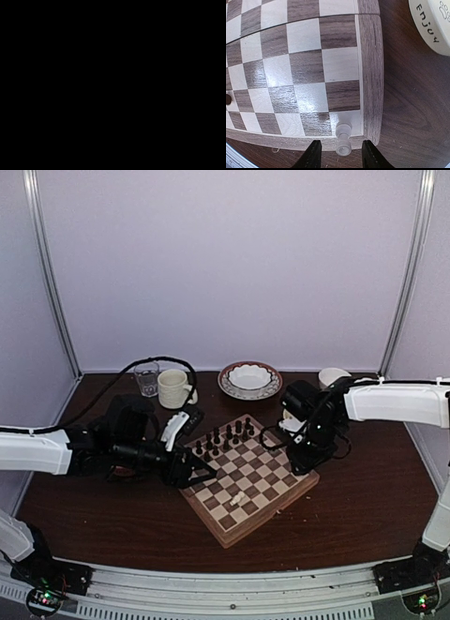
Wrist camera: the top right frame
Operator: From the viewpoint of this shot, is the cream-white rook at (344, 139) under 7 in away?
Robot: Yes
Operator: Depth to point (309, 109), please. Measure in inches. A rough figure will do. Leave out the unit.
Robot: 4
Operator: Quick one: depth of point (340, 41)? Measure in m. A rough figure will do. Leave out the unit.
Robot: 0.10
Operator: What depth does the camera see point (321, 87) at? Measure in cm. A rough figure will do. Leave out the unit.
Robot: 11
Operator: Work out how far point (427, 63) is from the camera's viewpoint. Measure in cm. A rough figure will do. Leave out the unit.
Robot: 13
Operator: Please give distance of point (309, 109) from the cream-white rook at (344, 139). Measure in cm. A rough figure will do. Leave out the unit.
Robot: 4
